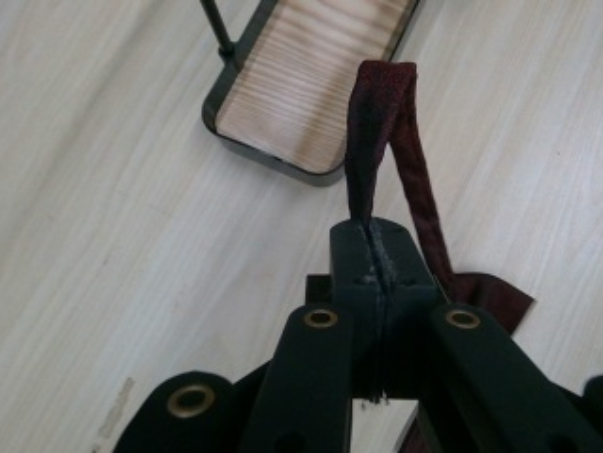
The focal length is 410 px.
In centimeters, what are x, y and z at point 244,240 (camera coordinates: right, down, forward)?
(-3.8, 0.9, 27.5)

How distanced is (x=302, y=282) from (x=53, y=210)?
18.1 cm

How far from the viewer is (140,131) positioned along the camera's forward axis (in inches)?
11.70

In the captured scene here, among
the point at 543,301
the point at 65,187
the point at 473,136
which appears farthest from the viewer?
the point at 65,187

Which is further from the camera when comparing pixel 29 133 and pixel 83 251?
pixel 29 133

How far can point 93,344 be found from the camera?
0.896 ft

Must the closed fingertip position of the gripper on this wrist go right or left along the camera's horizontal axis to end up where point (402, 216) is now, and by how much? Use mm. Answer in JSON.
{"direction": "right", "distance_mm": 49}

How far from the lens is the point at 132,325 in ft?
0.894

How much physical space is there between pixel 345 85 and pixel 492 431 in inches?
10.11

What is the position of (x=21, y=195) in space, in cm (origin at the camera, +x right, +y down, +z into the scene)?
(-19.6, -2.2, 29.8)

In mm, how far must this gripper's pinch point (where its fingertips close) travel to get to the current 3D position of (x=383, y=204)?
164

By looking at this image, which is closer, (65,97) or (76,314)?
(76,314)

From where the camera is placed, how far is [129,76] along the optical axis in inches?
12.05

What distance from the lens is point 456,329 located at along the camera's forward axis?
0.070m

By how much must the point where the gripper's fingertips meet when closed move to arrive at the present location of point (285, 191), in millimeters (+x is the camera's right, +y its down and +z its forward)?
(-28, -30, 166)

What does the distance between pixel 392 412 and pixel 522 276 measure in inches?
4.65

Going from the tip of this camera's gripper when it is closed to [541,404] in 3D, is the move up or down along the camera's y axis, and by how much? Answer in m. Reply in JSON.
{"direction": "down", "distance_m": 0.017}

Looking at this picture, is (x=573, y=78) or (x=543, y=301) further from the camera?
(x=573, y=78)

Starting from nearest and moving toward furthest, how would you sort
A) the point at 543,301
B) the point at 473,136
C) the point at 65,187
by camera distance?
the point at 543,301, the point at 473,136, the point at 65,187

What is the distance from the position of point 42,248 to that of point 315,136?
0.201 m

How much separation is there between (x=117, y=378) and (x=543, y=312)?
0.273 m

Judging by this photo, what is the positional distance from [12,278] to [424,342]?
304 millimetres

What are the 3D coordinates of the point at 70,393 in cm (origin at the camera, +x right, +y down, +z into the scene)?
(-14.7, 10.7, 26.9)

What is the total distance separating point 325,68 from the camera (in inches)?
11.00

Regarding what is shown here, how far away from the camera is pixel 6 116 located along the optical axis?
0.311m

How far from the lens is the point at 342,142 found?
26.9 cm

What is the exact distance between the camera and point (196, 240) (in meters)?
0.278
